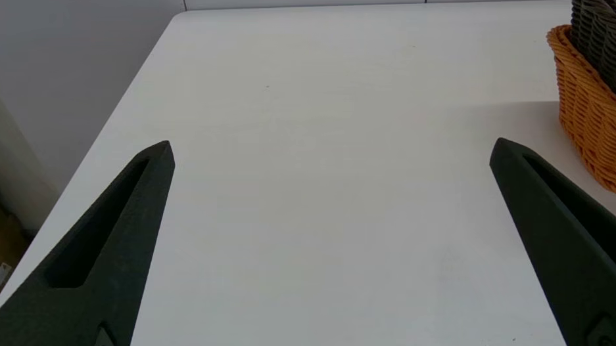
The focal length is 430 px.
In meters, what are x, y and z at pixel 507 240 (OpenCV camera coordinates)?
(0.161, 0.055, 0.341)

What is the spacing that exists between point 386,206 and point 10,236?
1.11 metres

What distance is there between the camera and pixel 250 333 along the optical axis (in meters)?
0.29

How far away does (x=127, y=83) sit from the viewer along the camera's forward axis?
2.606 feet

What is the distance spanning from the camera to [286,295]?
310 millimetres

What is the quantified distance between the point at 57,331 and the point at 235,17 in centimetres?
66.7

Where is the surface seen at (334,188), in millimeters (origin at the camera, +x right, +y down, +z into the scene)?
(24, 14, 389)

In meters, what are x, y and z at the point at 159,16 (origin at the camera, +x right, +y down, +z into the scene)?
(-0.249, -0.262, 0.705)

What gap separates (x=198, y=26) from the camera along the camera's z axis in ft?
2.13

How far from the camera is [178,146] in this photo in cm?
43.9

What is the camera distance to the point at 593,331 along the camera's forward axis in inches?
3.17

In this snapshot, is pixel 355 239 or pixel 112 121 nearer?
pixel 355 239

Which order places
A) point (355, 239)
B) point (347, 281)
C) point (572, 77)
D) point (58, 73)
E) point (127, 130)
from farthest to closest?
point (58, 73)
point (127, 130)
point (572, 77)
point (355, 239)
point (347, 281)

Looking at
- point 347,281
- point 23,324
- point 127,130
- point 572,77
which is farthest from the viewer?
point 127,130

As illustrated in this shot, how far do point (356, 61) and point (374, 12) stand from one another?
0.17 meters

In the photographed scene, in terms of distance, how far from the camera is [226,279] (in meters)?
0.32

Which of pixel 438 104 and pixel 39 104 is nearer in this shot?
pixel 438 104

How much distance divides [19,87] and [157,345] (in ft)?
2.42

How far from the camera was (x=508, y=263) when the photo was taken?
325mm

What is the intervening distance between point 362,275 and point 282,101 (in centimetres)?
24.7

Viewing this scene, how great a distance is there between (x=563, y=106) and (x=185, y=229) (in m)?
0.39

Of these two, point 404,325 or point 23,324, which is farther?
point 404,325

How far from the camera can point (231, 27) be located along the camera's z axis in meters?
0.64
